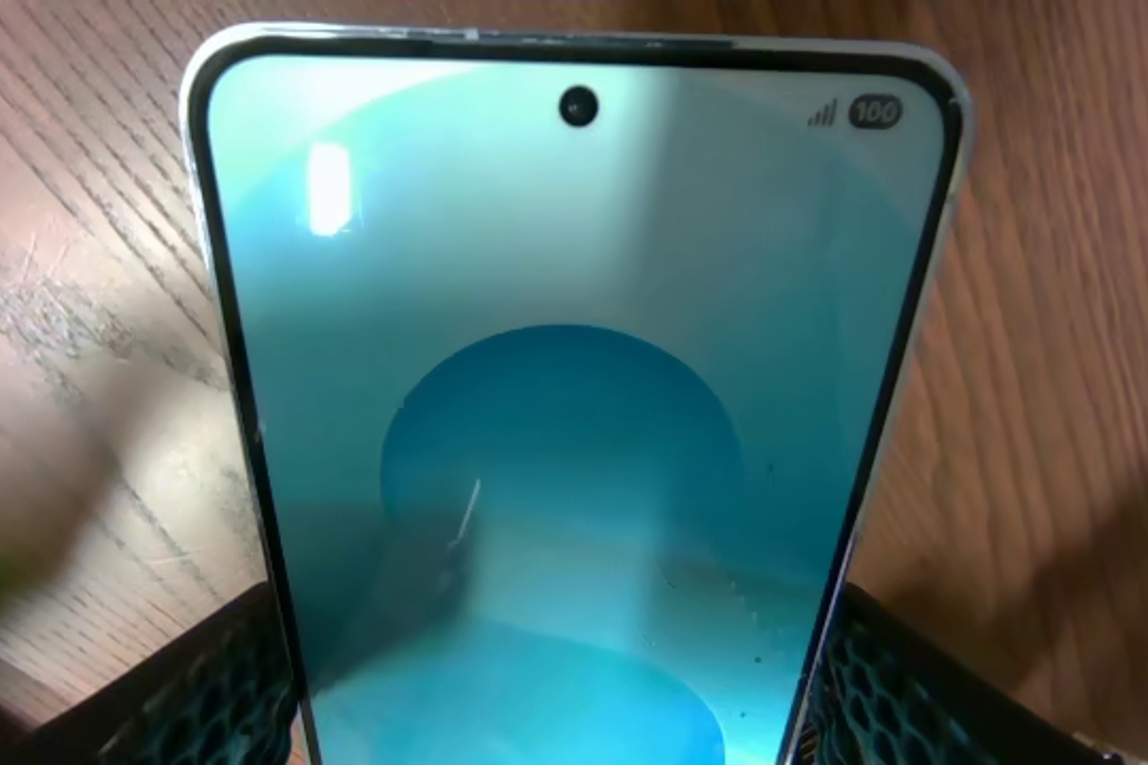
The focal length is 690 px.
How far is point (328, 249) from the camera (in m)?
0.07
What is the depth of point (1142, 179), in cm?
24.5
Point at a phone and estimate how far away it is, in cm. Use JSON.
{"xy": [570, 243], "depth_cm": 6.7}
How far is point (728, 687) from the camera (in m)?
0.09
